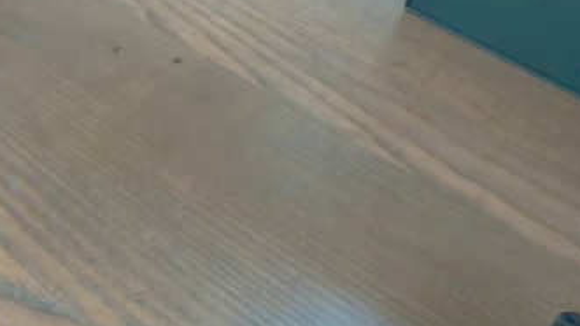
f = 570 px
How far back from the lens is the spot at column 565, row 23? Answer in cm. The depth is 40.3 centimeters.
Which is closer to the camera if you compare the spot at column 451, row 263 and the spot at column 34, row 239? The spot at column 34, row 239 sits closer.
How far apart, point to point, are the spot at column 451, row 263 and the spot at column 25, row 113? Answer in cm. Estimated: 23.6 centimeters.
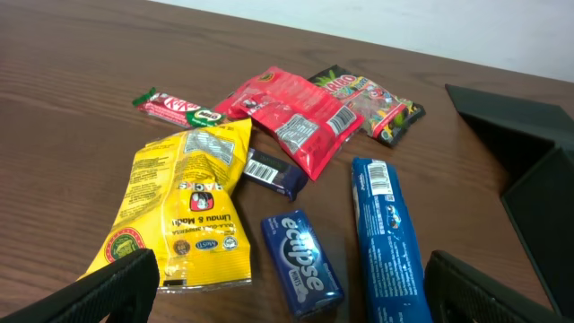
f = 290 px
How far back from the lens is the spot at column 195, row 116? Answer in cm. The depth is 31.8 centimeters.
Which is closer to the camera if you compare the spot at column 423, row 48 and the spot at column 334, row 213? The spot at column 334, row 213 sits closer.
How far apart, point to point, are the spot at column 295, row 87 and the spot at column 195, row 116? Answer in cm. Estimated: 11.9 centimeters.
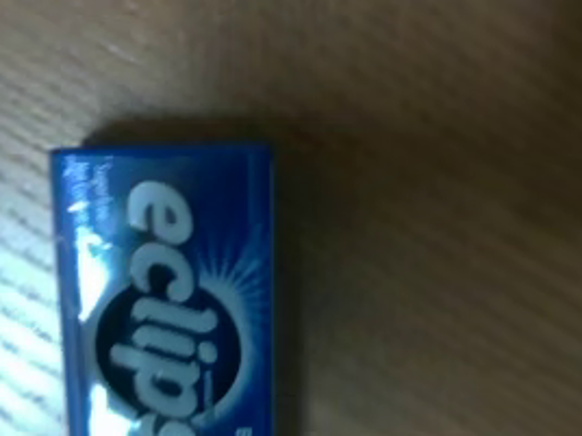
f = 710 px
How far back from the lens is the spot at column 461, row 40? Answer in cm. The depth is 13.8 centimeters.
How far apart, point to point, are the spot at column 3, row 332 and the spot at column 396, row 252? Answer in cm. Estimated: 8.3 centimeters.
